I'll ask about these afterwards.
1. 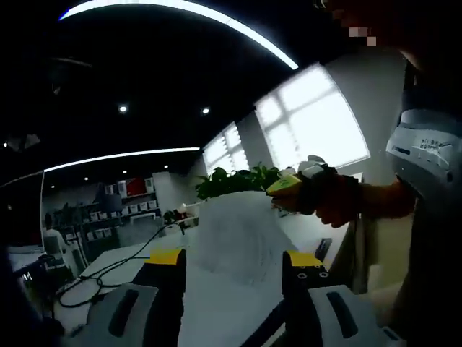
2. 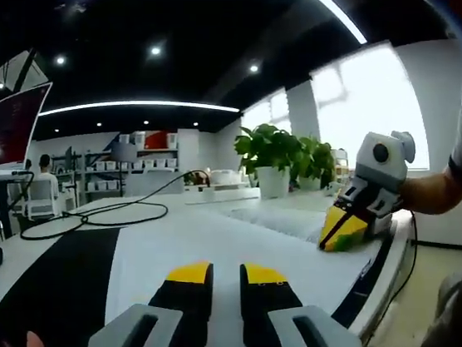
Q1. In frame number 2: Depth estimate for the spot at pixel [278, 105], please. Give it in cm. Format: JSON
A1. {"estimate_cm": 338}

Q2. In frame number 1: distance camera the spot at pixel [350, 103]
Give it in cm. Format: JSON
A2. {"estimate_cm": 160}

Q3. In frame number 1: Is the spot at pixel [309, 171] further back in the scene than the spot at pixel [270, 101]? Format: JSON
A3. {"estimate": false}

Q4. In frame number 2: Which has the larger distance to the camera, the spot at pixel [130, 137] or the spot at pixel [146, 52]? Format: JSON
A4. {"estimate": "spot at pixel [130, 137]"}

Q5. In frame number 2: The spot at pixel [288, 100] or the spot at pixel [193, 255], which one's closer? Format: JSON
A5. {"estimate": "spot at pixel [193, 255]"}

